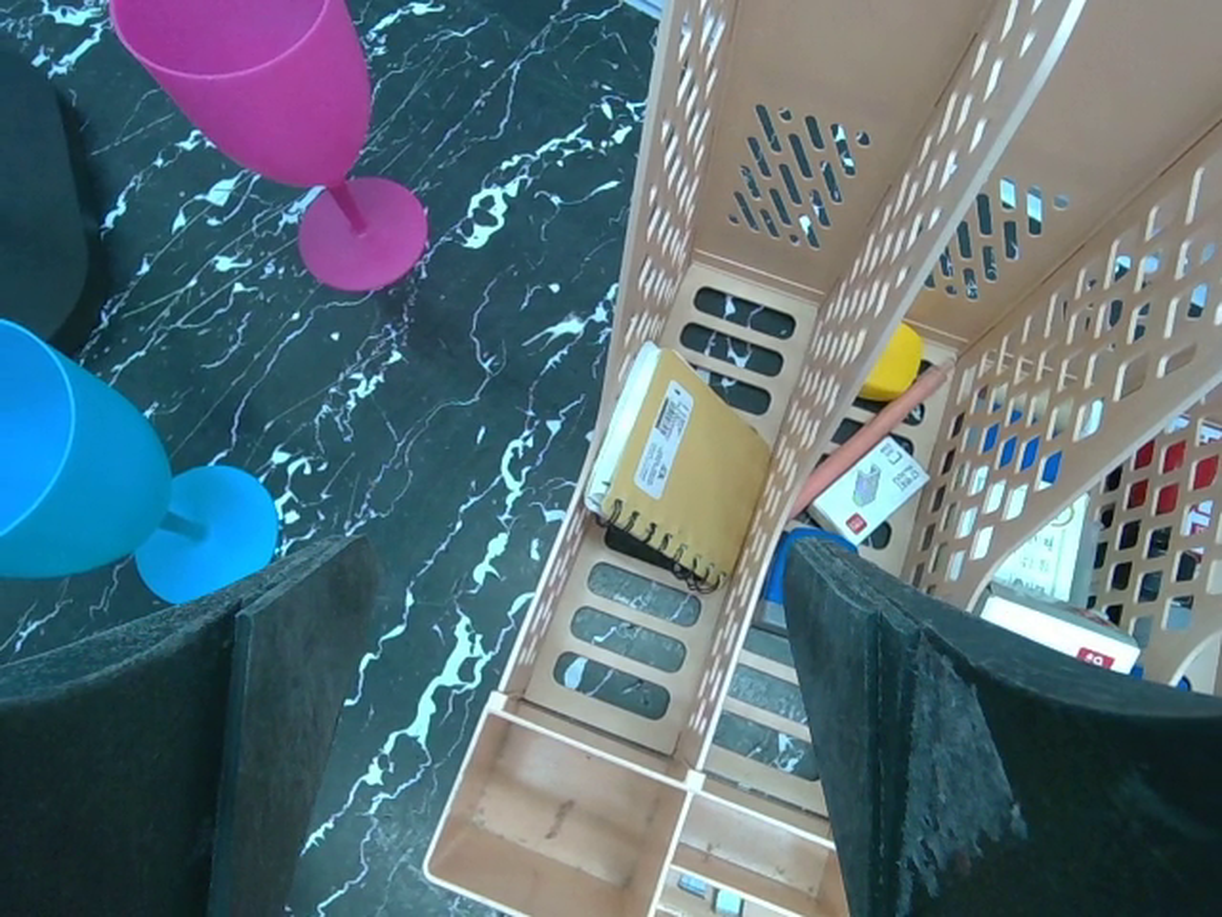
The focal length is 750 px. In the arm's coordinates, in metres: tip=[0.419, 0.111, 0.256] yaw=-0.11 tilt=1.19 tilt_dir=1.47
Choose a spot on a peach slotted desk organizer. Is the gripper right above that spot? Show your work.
Peach slotted desk organizer: pixel (1007, 253)
Where the gripper would land: (594, 645)
Offset right in the picture ≈ 0.183 m
Offset up in the picture ≈ 0.157 m
Picture right, in the arm's axes = (cos(yaw), sin(yaw)) = (cos(-0.11), sin(-0.11)) = (0.994, -0.110)
Picture up, in the arm's axes = (-sin(yaw), cos(yaw)) = (0.110, 0.994)
Move = offset right × picture right + offset up × picture up = 0.183 × (0.994, -0.110) + 0.157 × (0.110, 0.994) = (0.199, 0.136) m
New position = tip + move = (0.419, 0.111) + (0.199, 0.136) = (0.618, 0.247) m
Length of the move = √(0.199² + 0.136²) = 0.241 m
Lined up (within 0.02 m)? 0.241 ≥ 0.02, so no
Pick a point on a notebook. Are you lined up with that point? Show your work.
Notebook: pixel (680, 463)
Where the gripper would land: (594, 645)
Offset right in the picture ≈ 0.040 m
Offset up in the picture ≈ 0.074 m
Picture right, in the arm's axes = (cos(yaw), sin(yaw)) = (cos(-0.11), sin(-0.11)) = (0.994, -0.110)
Picture up, in the arm's axes = (-sin(yaw), cos(yaw)) = (0.110, 0.994)
Move = offset right × picture right + offset up × picture up = 0.040 × (0.994, -0.110) + 0.074 × (0.110, 0.994) = (0.048, 0.069) m
New position = tip + move = (0.419, 0.111) + (0.048, 0.069) = (0.467, 0.180) m
Length of the move = √(0.048² + 0.069²) = 0.084 m
Lined up (within 0.02 m)? 0.084 ≥ 0.02, so no
